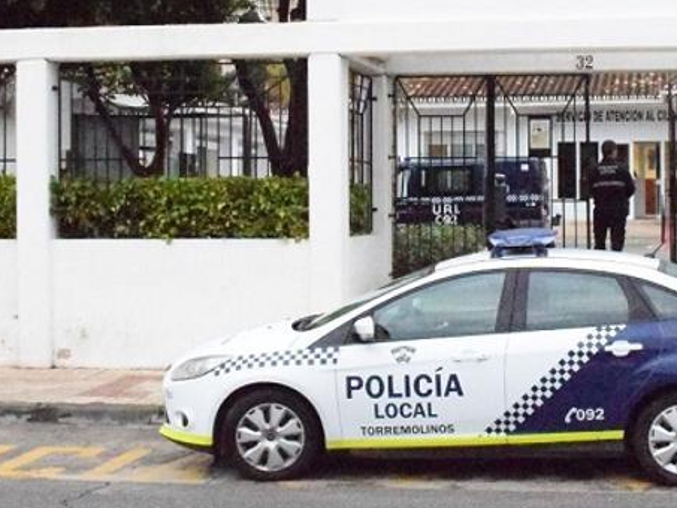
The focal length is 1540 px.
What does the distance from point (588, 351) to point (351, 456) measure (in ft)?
6.39

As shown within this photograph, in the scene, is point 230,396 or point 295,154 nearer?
point 230,396

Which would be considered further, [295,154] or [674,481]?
[295,154]

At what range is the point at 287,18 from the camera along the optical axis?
2338cm

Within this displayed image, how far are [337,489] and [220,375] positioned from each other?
1.04 meters

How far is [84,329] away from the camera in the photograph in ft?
49.0

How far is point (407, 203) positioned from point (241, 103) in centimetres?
294

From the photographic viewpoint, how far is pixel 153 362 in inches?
583

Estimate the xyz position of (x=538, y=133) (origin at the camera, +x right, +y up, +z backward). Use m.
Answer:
(2.82, 1.70, -21.60)

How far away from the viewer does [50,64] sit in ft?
48.7

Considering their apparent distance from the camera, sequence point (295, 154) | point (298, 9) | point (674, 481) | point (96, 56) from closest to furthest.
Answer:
point (674, 481) < point (96, 56) < point (295, 154) < point (298, 9)

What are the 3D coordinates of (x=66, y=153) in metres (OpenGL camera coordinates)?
(-2.60, 0.98, -15.33)

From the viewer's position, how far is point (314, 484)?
32.9 ft

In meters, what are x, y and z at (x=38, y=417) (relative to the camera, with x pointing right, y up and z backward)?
(-2.42, -1.33, -13.06)

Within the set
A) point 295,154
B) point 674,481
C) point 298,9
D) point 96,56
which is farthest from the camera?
point 298,9

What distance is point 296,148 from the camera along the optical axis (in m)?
18.2

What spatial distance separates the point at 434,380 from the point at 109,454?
115 inches

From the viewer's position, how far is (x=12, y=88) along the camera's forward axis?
53.4 ft

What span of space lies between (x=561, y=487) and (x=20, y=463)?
12.7 ft

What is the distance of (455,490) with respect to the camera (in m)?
9.78

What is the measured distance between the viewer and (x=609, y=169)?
18.3 metres

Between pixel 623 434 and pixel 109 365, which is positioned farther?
pixel 109 365

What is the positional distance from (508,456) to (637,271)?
1444mm
